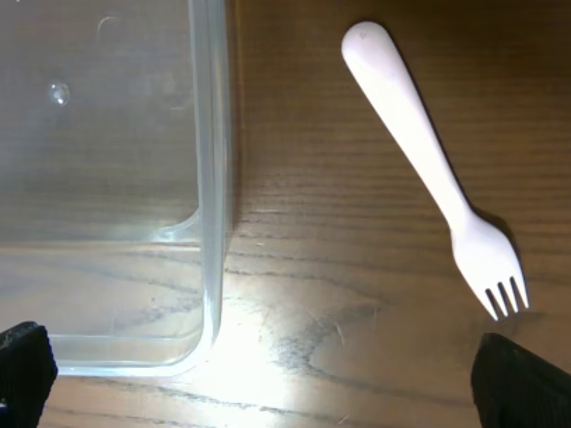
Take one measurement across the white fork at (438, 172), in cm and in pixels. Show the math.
Real span: about 16.0 cm
Opposite edges: (357, 24), (515, 311)
Span in the image = sqrt((515 - 357)^2 + (311 - 24)^2) = 328 px
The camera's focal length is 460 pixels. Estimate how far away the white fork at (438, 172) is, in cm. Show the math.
Depth = focal length * real span / span in the image = 460 * 16.0 / 328 = 22.4 cm
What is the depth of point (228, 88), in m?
0.219
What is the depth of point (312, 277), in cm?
23.4
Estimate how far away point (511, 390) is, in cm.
8.0
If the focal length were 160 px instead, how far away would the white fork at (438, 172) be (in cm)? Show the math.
Depth = focal length * real span / span in the image = 160 * 16.0 / 328 = 7.8 cm
